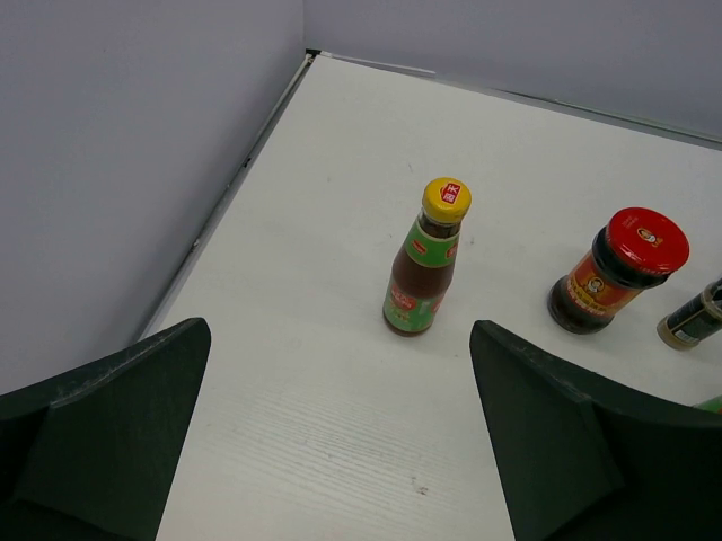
In this picture, how far from the camera is the point at 558,151 in centimetres? Return JSON.
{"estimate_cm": 60.3}
Is there a red-lidded jar in view? Return JSON.
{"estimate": true}
From the camera's point of view, is the point at 676,125 or the point at 80,289 farther away? Return JSON.
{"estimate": "point at 676,125"}
